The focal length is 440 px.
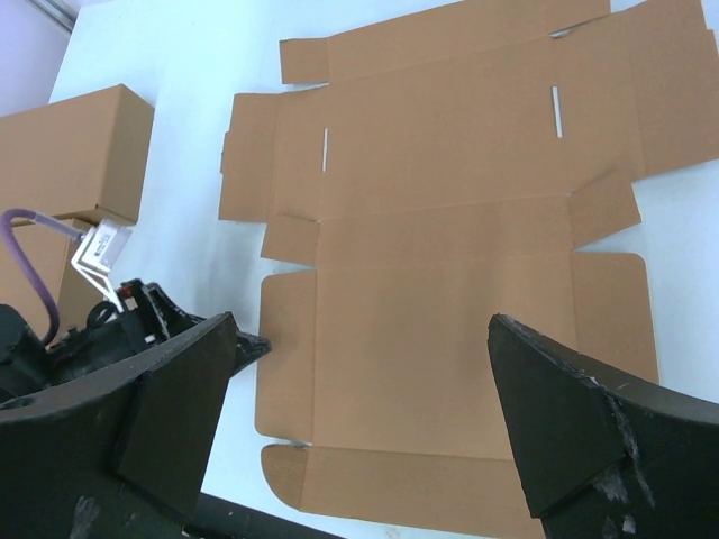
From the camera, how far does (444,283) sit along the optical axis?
44.5cm

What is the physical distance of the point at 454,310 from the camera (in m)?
0.435

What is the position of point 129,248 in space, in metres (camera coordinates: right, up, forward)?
(-0.319, 0.033, 0.608)

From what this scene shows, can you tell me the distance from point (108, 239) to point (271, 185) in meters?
0.226

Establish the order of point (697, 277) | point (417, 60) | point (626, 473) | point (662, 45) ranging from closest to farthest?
point (626, 473)
point (697, 277)
point (662, 45)
point (417, 60)

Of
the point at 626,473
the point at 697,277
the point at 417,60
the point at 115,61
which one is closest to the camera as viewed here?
the point at 626,473

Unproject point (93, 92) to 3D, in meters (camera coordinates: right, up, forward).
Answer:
(-0.372, 0.250, 0.614)

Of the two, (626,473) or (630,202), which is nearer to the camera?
(626,473)

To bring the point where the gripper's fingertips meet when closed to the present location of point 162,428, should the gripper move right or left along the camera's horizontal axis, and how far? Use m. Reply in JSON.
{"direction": "left", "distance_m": 0.043}

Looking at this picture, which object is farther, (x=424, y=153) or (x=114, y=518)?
(x=424, y=153)

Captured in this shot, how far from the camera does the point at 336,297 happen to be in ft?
1.583

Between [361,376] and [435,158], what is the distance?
245 mm

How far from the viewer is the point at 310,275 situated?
0.501m

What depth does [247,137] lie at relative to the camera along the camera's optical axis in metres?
0.587

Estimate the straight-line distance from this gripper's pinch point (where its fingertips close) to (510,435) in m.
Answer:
0.057

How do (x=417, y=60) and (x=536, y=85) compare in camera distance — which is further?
(x=417, y=60)

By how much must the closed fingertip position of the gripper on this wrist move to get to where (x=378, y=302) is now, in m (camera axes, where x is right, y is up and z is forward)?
(0.016, -0.014, 0.314)

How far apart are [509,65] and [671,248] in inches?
10.05

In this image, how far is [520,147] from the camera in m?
0.455

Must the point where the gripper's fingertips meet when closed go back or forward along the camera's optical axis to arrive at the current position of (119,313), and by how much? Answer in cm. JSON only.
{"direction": "forward", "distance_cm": 21.3}

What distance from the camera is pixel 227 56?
64.0cm

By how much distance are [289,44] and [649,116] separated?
44.3 centimetres

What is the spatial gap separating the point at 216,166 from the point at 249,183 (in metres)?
0.065

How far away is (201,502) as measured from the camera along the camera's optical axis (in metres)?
0.482

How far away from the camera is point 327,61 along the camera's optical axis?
22.68 inches

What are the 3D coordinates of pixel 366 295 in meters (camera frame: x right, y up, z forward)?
(0.004, -0.024, 0.470)

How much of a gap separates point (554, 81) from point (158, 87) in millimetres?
556
